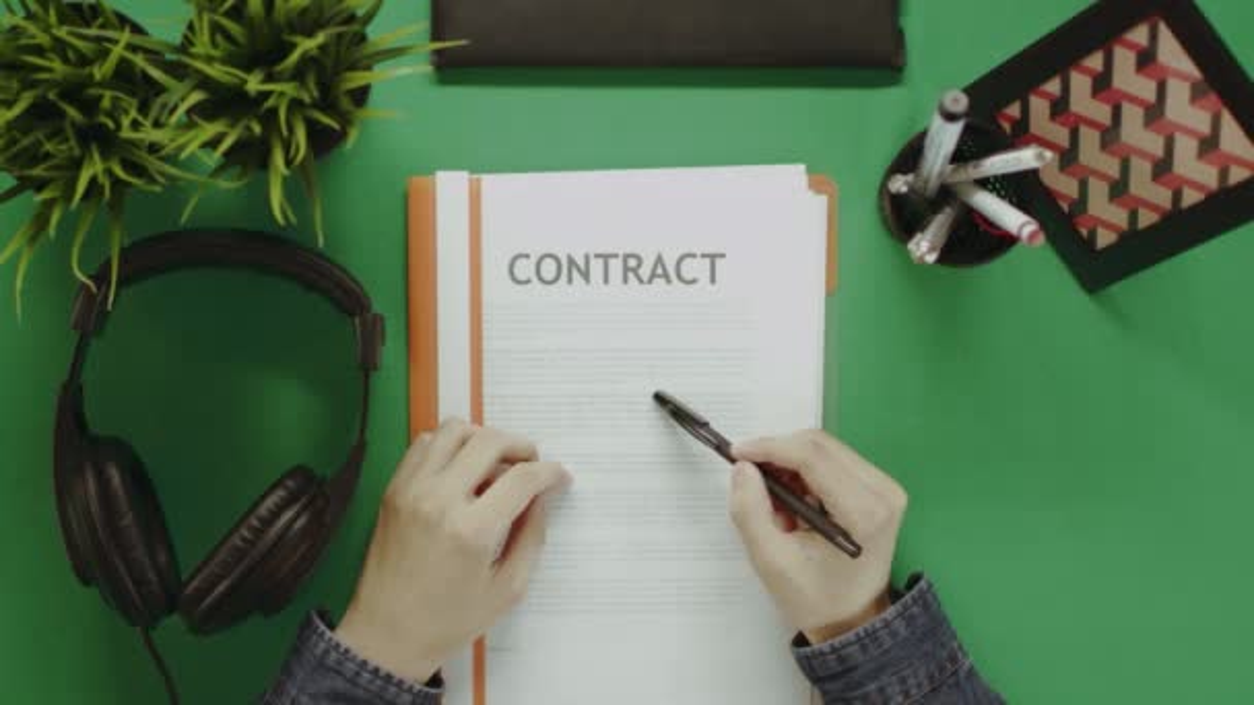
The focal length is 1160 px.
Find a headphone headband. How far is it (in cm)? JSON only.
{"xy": [238, 258], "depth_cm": 61.6}
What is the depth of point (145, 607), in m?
0.605
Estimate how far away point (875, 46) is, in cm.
65.2
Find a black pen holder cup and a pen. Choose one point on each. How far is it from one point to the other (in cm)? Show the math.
Black pen holder cup: pixel (968, 227), depth ≈ 64.8 cm
Pen: pixel (768, 477), depth ≈ 64.5 cm
Gap in the image plane ≈ 17.8 cm
Depth gap = 64.8 - 64.5 = 0.3 cm
Total distance = √(gap in the image plane² + depth gap²) = √(17.8² + 0.3²) = 17.8 cm
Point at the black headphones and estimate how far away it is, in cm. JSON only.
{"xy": [124, 483], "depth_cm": 59.9}
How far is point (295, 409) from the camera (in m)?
0.670
